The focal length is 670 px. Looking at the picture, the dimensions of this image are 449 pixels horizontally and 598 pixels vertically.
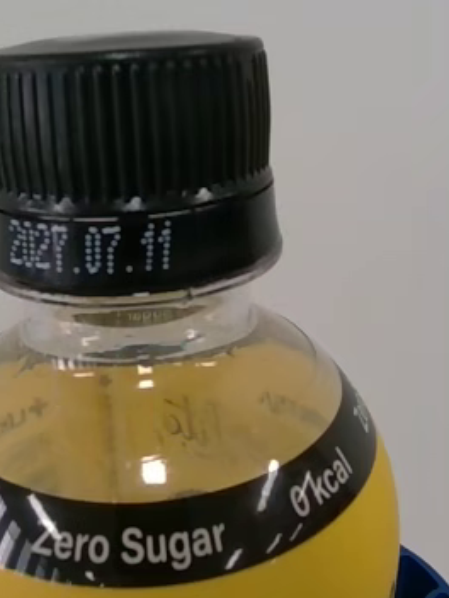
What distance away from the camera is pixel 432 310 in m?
0.272

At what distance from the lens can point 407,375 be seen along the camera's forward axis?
27.9 cm

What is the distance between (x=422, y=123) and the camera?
10.35 inches

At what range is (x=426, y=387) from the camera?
0.280m

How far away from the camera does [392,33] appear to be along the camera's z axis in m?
0.259

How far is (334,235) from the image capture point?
0.264m

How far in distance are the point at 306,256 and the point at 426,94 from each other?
2.98 inches

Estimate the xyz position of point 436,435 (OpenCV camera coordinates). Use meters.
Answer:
(0.087, 0.057, 0.286)

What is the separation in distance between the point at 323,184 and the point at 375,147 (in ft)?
0.078

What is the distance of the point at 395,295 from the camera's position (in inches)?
10.61

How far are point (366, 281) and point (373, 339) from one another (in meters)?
0.024

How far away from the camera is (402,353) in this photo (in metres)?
0.276

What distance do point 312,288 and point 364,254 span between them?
24mm

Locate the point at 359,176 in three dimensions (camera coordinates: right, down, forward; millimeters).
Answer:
(51, -47, 261)

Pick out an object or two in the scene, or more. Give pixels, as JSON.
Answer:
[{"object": "PET bottle", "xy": [148, 535]}]
